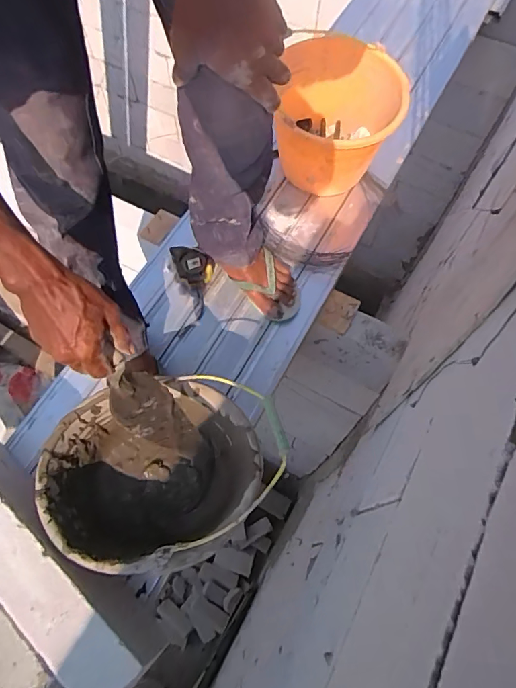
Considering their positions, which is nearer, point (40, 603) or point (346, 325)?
point (40, 603)

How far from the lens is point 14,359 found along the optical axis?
8.362 ft

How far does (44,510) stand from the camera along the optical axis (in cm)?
59.5

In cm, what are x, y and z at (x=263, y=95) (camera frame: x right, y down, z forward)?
(0.6, -27.4, 49.5)

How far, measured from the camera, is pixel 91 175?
0.544 meters

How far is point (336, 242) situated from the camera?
1.008 meters

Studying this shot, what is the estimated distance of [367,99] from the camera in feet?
3.267

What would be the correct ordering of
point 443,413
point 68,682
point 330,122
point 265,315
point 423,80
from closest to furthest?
1. point 443,413
2. point 68,682
3. point 265,315
4. point 330,122
5. point 423,80

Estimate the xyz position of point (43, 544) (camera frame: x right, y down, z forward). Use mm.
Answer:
(-272, 254, 570)

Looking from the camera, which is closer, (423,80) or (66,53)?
(66,53)

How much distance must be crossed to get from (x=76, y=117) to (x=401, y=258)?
2.450m

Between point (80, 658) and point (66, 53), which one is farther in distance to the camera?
point (80, 658)

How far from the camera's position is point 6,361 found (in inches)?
98.53

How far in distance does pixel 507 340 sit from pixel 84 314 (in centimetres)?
39.4

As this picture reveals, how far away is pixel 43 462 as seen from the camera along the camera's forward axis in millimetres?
615

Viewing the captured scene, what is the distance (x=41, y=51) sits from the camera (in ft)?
1.496

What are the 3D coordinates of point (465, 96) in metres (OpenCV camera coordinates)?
(0.962, -1.150, 2.088)

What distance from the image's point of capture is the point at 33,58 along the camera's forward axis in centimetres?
45.4

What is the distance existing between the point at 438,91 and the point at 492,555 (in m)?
1.295

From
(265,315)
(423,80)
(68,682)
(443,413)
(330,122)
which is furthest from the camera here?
(423,80)

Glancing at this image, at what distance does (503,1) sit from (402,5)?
0.369 meters

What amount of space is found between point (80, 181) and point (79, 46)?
13.9 centimetres

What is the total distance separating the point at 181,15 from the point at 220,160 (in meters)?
0.177
